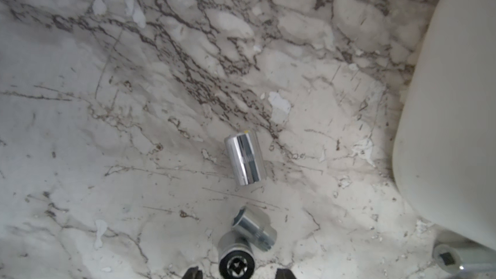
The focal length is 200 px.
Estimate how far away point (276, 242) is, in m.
0.124
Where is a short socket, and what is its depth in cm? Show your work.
Pixel: (236, 260)
Endpoints: (219, 258), (253, 256)
Span in the image = sqrt((253 - 219)**2 + (258 - 256)**2) = 34 px
Real span ~ 1.8 cm
Depth = focal length * real span / span in the image = 200 * 1.8 / 34 = 10.6 cm
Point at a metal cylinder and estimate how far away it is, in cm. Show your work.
Pixel: (251, 220)
Endpoints: (238, 213), (275, 240)
Span in the image = sqrt((275 - 238)**2 + (240 - 213)**2) = 46 px
Real span ~ 2.6 cm
Depth = focal length * real span / span in the image = 200 * 2.6 / 46 = 11.3 cm
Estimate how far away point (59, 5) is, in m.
0.099
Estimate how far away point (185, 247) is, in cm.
11.8
